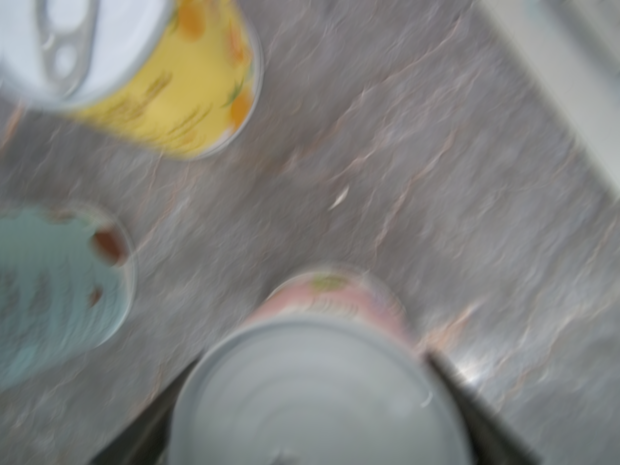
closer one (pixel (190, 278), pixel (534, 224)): pixel (534, 224)
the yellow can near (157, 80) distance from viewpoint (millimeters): 81
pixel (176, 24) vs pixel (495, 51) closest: pixel (176, 24)
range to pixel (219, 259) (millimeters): 137
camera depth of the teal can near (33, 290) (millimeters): 101
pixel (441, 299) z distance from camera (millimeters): 118
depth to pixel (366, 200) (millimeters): 122
